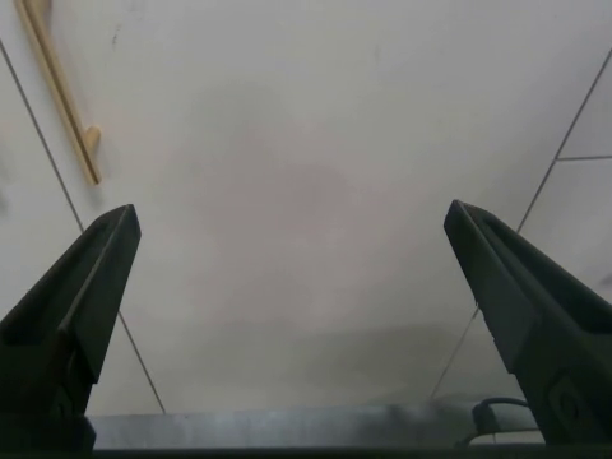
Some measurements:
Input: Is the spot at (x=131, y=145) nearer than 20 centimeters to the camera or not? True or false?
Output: False.
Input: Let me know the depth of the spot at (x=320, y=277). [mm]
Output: Approx. 418 millimeters.
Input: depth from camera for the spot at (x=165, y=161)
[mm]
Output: Approx. 303 millimeters.
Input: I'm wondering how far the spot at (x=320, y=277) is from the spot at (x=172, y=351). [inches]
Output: Approx. 8.5 inches.
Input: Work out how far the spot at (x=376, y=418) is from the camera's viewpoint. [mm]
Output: Approx. 746 millimeters.
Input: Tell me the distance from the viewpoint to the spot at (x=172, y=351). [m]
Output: Approx. 0.489 meters.
